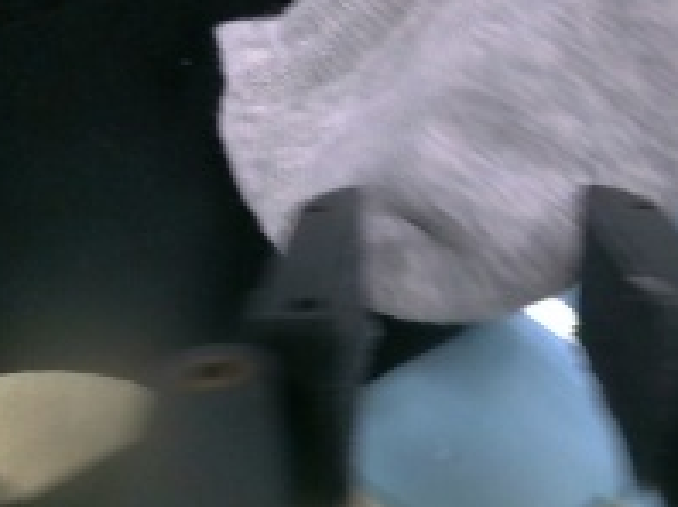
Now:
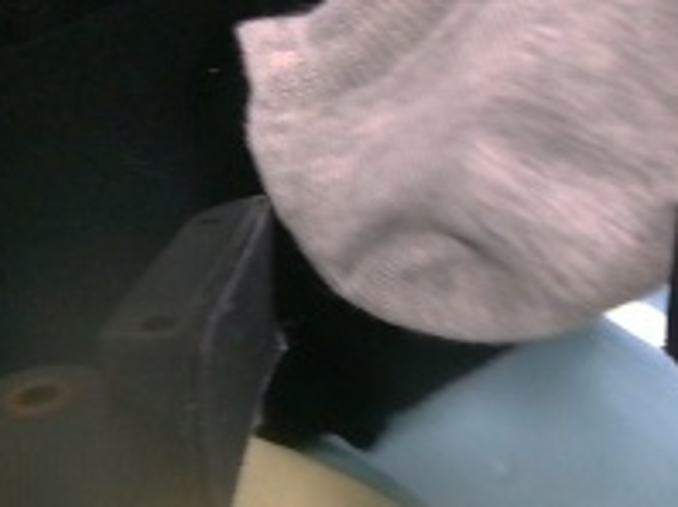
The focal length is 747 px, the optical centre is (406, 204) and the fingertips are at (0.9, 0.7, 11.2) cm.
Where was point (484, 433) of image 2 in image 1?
[429, 416]
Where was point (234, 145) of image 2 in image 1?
[205, 134]
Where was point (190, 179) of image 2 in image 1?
[159, 165]
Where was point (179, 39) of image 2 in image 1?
[154, 30]
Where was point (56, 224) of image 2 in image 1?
[26, 202]
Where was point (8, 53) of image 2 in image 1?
out of view
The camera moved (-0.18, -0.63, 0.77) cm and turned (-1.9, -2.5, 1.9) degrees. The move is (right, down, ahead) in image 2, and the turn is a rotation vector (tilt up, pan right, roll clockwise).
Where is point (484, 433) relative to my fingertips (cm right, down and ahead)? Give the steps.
Match in image 1: (429, 416)
Lens distortion: small
With the camera's turn undone = (429, 416) rotated by (1.9, 2.5, -1.9) degrees = (468, 389)
Parallax in y = 389 - 433 = -44 px
Pixels from centre = 389 - 204 = 185 px
Depth = (focal length * move down - pixels from centre * move ahead) / parallax = (747 * (-0.63) - 185 * 0.77) / (-44) = (-470.61 - 142.45) / (-44) = -613.06 / (-44) = 13.9 cm
Right of the camera = (x - centre x) * depth / focal length = (484 - 406) * 13.9 / 747 = 1.5 cm
Down from the camera = (y - centre y) * depth / focal length = (433 - 204) * 13.9 / 747 = 4.3 cm
Offset = (right, down, depth) - fingertips = (1.5, 4.3, 13.9) - (0.9, 0.7, 11.2) = (0.6, 3.6, 2.7) cm
Would closing now pinch that exact spot? no
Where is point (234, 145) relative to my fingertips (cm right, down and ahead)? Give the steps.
Match in image 1: (205, 134)
Lens distortion: small
With the camera's turn undone = (205, 134) rotated by (1.9, 2.5, -1.9) degrees = (236, 116)
Parallax in y = 116 - 145 = -29 px
Pixels from centre = 116 - 204 = -88 px
Depth = (focal length * move down - pixels from centre * move ahead) / parallax = (747 * (-0.63) - (-88) * 0.77) / (-29) = (-470.61 - (-67.76)) / (-29) = -402.85 / (-29) = 13.9 cm
Right of the camera = (x - centre x) * depth / focal length = (234 - 406) * 13.9 / 747 = -3.2 cm
Down from the camera = (y - centre y) * depth / focal length = (145 - 204) * 13.9 / 747 = -1.1 cm
Offset = (right, down, depth) - fingertips = (-3.2, -1.1, 13.9) - (0.9, 0.7, 11.2) = (-4.1, -1.8, 2.7) cm
Would closing now pinch that exact spot? no
